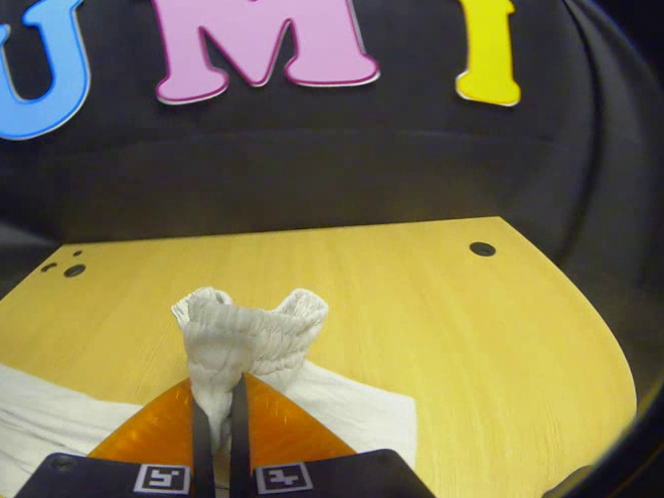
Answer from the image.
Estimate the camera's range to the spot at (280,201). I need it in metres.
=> roughly 0.577 metres
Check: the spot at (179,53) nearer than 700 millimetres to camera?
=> yes
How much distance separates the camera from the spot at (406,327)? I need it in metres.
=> roughly 0.392 metres
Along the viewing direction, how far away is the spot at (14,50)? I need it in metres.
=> roughly 0.213 metres
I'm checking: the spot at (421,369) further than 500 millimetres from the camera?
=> no
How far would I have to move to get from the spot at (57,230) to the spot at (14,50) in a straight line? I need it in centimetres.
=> roughly 43.5 centimetres
